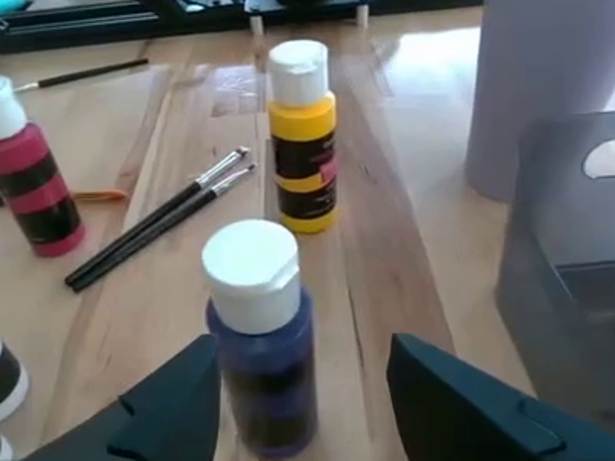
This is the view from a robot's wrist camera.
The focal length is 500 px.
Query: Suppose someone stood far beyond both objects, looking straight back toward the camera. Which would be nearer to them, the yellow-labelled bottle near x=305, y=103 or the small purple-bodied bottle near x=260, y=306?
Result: The yellow-labelled bottle
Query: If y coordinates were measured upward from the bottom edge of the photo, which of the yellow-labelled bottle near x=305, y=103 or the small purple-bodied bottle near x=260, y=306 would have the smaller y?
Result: The small purple-bodied bottle
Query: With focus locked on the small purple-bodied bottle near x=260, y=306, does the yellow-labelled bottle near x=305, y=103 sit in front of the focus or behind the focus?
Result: Behind the focus
